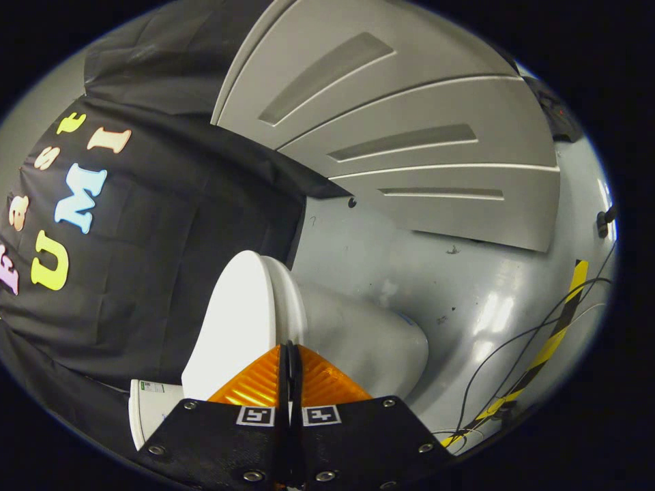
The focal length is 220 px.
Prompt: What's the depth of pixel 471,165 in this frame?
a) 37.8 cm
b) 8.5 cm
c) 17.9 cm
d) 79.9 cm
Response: c)

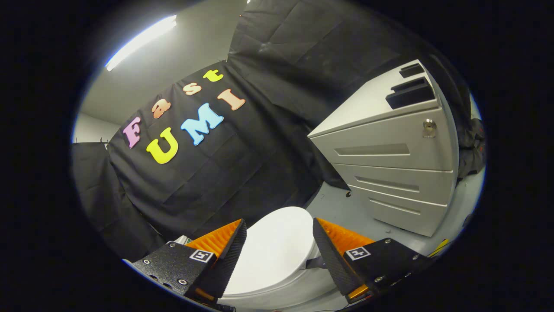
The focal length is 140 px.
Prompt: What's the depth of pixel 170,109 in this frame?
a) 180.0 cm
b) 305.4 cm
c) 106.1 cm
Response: c)

